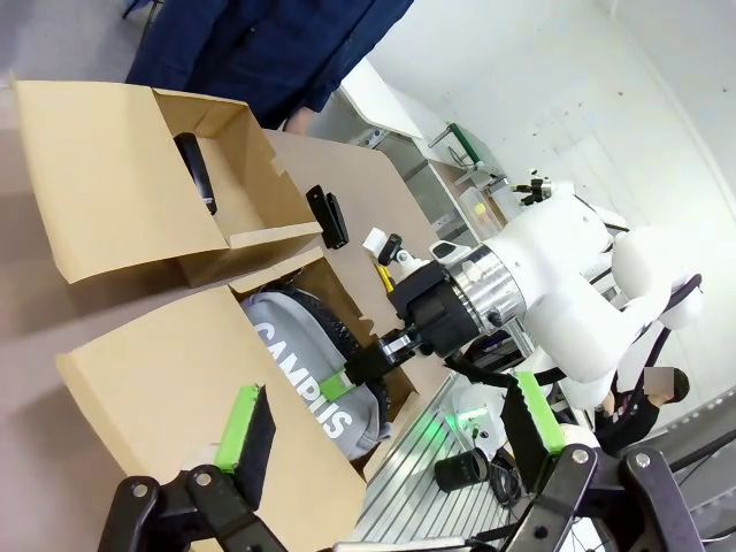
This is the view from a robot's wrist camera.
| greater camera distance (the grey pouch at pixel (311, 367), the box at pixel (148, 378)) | the grey pouch |
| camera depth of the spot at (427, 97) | 330.4 cm |
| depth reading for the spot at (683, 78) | 239.6 cm |
